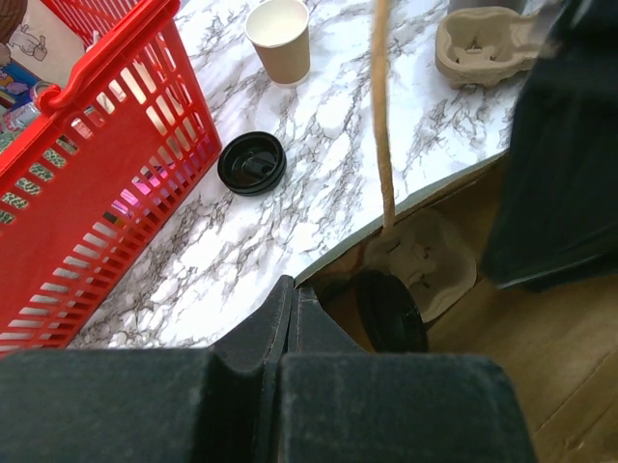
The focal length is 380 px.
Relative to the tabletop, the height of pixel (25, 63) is seventeen centimetres.
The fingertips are twenty-nine centimetres off the tabletop.
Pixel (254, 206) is zero centimetres above the tabletop.
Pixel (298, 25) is eight centimetres above the tabletop.
